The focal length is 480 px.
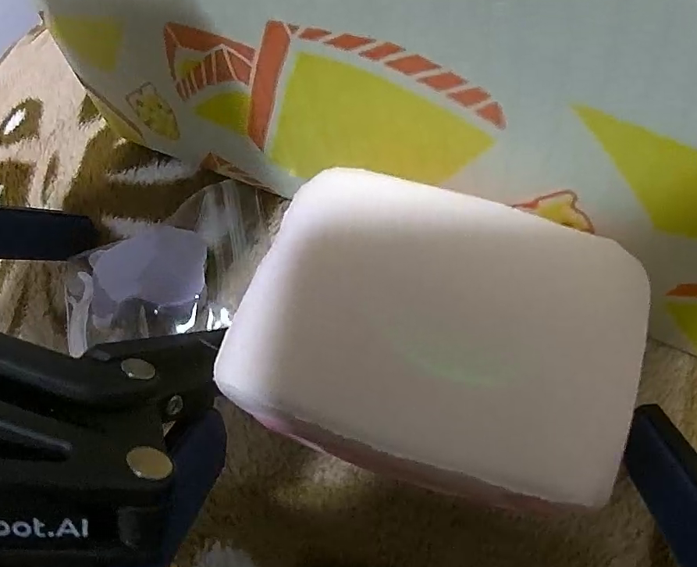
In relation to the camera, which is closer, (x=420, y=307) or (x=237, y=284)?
(x=420, y=307)

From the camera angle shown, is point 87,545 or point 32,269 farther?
point 32,269

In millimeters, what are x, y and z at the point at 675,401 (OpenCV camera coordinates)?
(84, 32, 102)

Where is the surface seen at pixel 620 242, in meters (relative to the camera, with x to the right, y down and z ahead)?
(0.054, -0.008, 0.085)

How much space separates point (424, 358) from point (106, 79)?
14.0 cm

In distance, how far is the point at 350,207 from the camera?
92 millimetres

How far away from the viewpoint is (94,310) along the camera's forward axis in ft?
0.460

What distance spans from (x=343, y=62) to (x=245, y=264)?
0.080 metres

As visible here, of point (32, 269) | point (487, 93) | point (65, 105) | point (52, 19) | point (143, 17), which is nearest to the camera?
point (487, 93)

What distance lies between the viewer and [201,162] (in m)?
0.158

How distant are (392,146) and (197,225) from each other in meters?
0.088

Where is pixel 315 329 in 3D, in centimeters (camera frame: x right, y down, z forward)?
(-0.6, 0.8, 8.3)

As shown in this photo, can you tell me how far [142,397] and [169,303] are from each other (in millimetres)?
57

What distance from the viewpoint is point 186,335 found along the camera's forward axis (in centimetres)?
11.2

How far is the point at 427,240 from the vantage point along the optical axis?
0.086 meters

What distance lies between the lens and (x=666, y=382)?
105 mm

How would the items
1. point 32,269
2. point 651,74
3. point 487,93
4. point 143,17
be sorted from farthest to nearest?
point 32,269 > point 143,17 > point 487,93 > point 651,74

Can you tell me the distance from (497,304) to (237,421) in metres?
0.082

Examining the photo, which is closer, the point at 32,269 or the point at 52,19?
the point at 52,19

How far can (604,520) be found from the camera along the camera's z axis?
9.5cm

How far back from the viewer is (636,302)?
0.256 feet

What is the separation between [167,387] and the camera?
91 millimetres

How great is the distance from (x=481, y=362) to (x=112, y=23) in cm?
12.4
